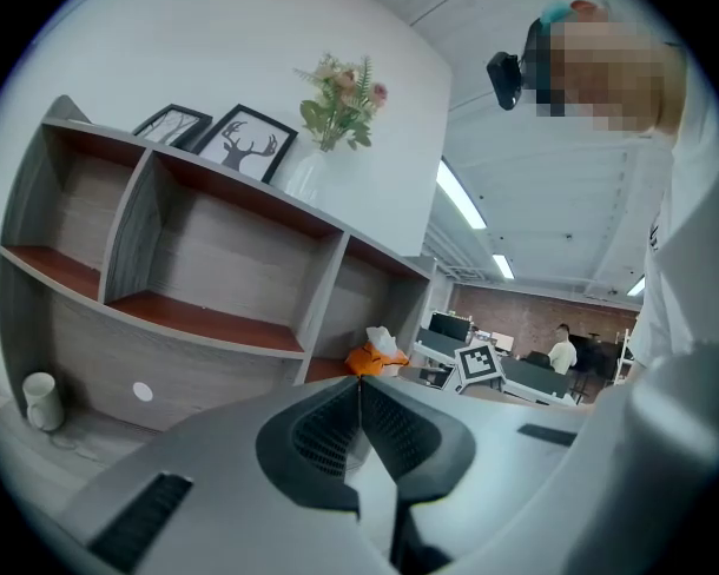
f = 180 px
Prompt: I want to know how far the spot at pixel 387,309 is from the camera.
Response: 51.4cm.

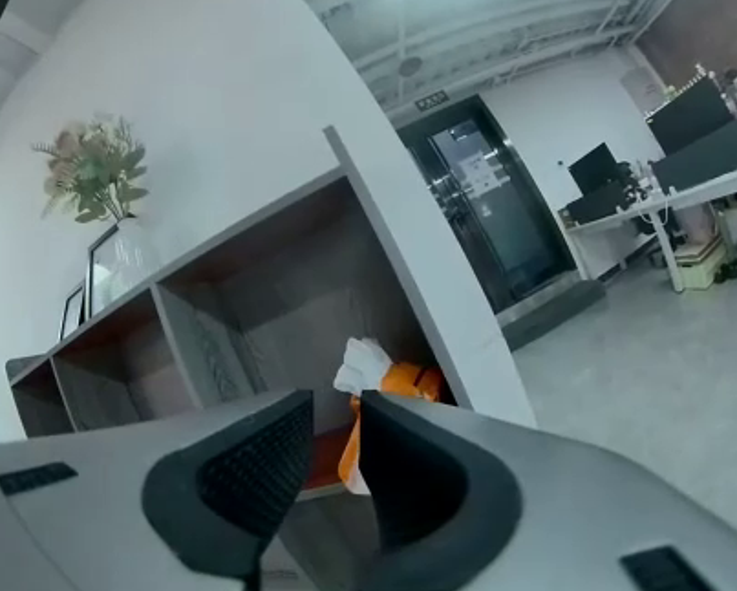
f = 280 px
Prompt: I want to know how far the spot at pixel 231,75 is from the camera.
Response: 38.1cm.

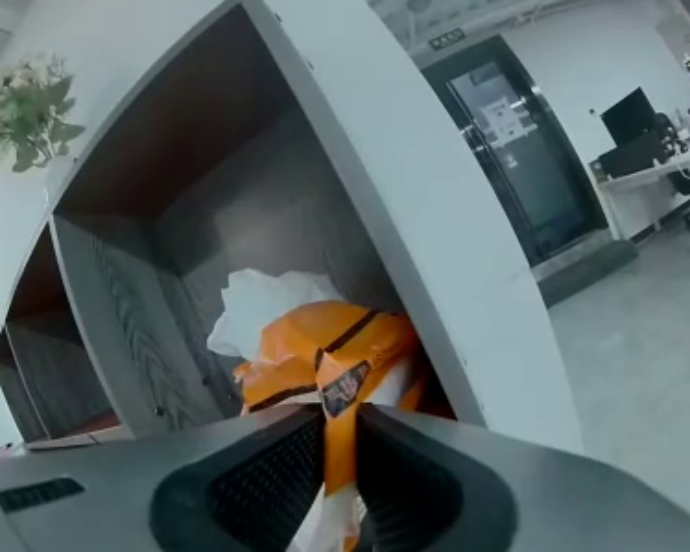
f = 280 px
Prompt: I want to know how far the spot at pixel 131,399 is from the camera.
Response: 20.1cm.

